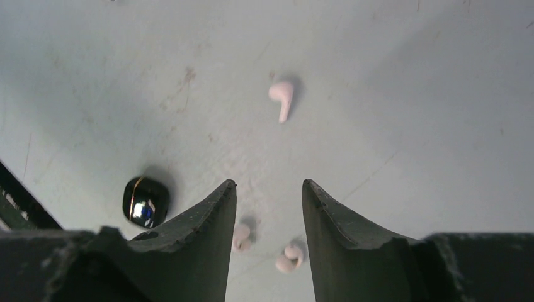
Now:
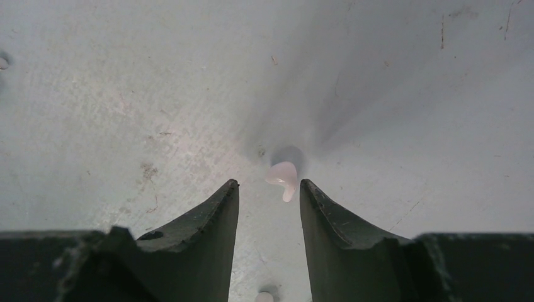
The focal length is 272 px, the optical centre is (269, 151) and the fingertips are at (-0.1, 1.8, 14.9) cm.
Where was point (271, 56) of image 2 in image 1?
out of view
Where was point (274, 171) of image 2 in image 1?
[277, 86]
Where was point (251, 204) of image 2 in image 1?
[254, 120]
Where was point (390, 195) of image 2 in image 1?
[368, 140]
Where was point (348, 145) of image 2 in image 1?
[339, 80]
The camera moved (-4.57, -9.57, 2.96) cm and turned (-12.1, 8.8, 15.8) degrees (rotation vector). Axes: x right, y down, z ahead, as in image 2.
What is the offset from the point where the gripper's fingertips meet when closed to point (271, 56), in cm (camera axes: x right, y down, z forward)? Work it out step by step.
Same point in image 1: out of view, so can't triangulate
Depth by eye: about 13.1 cm
Right of the camera = (x - centre x) * depth / focal length = (271 - 269) * 13.1 / 272 = 0.1 cm
Down from the camera = (y - centre y) * depth / focal length = (56 - 151) * 13.1 / 272 = -4.6 cm
Offset = (right, down, depth) - fingertips = (0.1, -4.6, 13.1) - (-0.1, 1.8, 14.9) = (0.2, -6.4, -1.8) cm
Would closing now pinch that exact spot? no
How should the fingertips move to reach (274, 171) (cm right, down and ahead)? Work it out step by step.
Same point in image 1: (277, 86)
Lens distortion: small
With the camera's turn undone = (277, 86) rotated by (12.1, -8.8, -15.8) degrees = (206, 27)
Disparity in y = 27 - 171 = -144 px
Pixels from centre = 27 - 151 = -124 px
Depth = (focal length * move down - pixels from centre * move ahead) / disparity = (272 * (-9.57) - (-124) * 2.96) / (-144) = (-2603.04 - (-367.04)) / (-144) = -2236 / (-144) = 15.5 cm
Right of the camera = (x - centre x) * depth / focal length = (274 - 269) * 15.5 / 272 = 0.3 cm
Down from the camera = (y - centre y) * depth / focal length = (171 - 151) * 15.5 / 272 = 1.1 cm
Offset = (right, down, depth) - fingertips = (0.3, 1.1, 15.5) - (-0.1, 1.8, 14.9) = (0.4, -0.7, 0.6) cm
Would closing now pinch that exact spot? maybe
